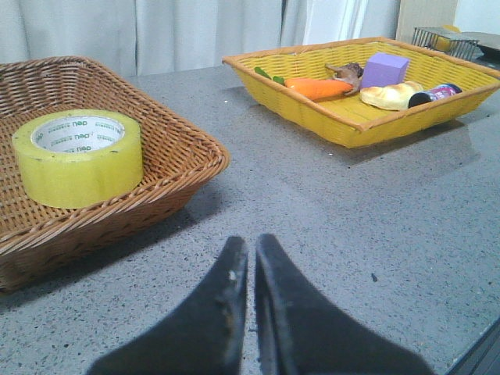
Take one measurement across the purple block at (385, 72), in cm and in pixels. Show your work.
Real size: about 6.8 cm
Edge pixels: (364, 68), (403, 76)
Apparent size = sqrt((403 - 364)^2 + (76 - 68)^2) = 40 px
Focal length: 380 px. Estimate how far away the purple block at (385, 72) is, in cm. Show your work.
Distance = focal length * real size / apparent size = 380 * 6.8 / 40 = 64.6 cm
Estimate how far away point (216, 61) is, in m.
0.786
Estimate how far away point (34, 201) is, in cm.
36.0
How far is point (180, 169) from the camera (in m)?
0.391
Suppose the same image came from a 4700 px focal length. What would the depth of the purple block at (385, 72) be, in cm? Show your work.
Distance = focal length * real size / apparent size = 4700 * 6.8 / 40 = 799.0 cm
